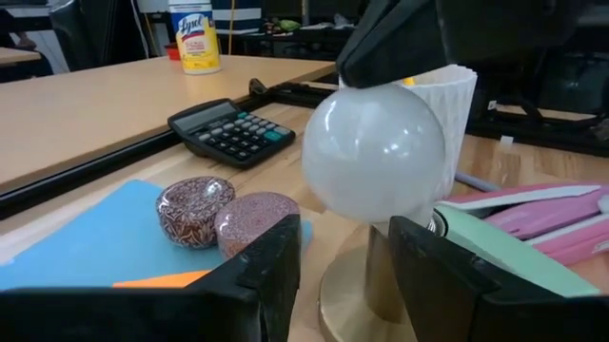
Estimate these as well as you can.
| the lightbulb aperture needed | 5.2 centimetres |
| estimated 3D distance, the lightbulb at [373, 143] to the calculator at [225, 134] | 34.6 centimetres |
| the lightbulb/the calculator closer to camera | The lightbulb |
